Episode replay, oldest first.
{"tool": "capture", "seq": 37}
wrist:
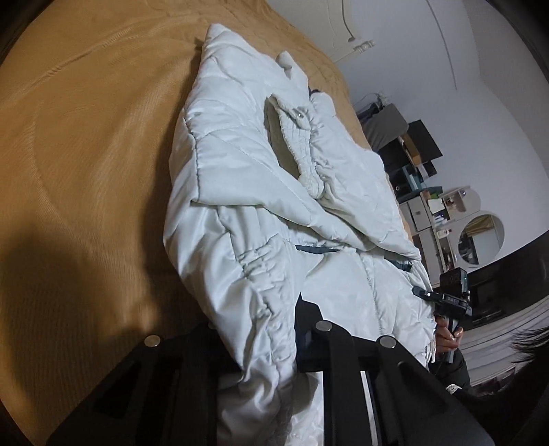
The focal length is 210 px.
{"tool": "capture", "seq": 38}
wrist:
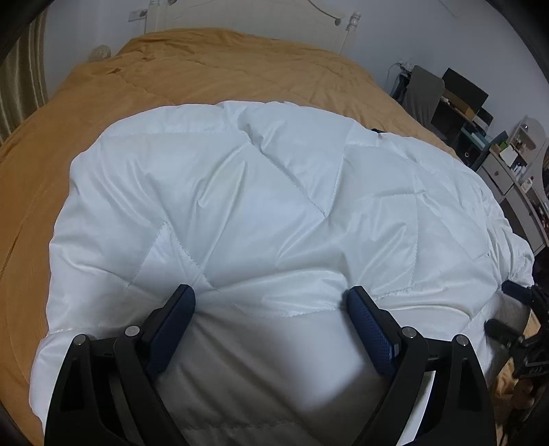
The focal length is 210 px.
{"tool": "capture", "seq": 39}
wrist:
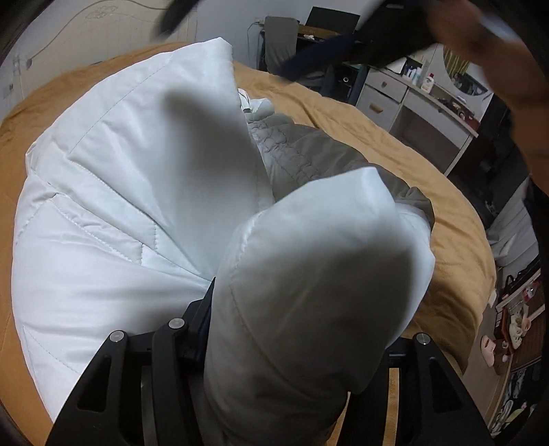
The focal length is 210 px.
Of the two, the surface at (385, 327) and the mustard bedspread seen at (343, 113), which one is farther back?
Probably the mustard bedspread seen at (343, 113).
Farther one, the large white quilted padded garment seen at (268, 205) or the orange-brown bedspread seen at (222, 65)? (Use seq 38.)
The orange-brown bedspread is the farther one.
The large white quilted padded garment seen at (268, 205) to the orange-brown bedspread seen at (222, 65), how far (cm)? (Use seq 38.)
It comes to 66.5 cm.
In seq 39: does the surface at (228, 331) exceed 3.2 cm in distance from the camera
Yes
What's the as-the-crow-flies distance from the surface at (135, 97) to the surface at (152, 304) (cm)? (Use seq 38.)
Looks like 37.6 cm.
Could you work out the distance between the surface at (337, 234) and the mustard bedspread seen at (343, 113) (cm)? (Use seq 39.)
58.5 cm or so.
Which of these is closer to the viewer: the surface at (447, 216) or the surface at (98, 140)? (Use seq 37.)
I'd say the surface at (98, 140).
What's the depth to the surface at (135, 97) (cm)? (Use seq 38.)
The depth is 27.3 cm.
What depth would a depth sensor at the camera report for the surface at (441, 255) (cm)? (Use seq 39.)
27.9 cm from the camera.
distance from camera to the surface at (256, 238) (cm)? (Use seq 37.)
9.3 cm from the camera.
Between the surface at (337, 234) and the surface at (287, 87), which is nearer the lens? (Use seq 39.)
The surface at (337, 234).
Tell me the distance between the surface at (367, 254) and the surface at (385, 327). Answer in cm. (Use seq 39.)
Best guess: 2.4 cm.
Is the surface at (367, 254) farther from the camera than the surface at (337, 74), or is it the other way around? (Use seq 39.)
My answer is the surface at (337, 74).
